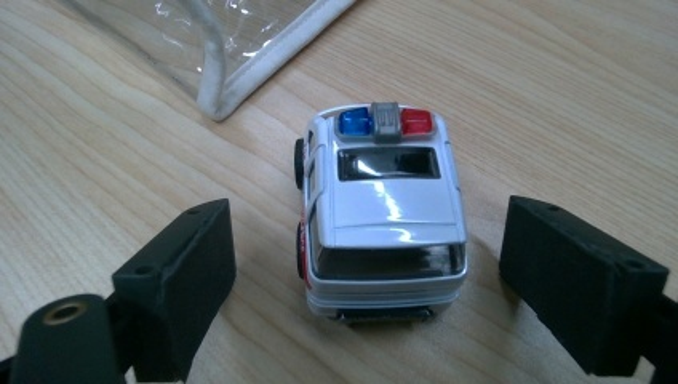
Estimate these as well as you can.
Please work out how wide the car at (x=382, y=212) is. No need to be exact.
About 4 cm

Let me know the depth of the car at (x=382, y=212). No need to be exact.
About 8 cm

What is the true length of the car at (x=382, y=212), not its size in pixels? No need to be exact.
About 5 cm

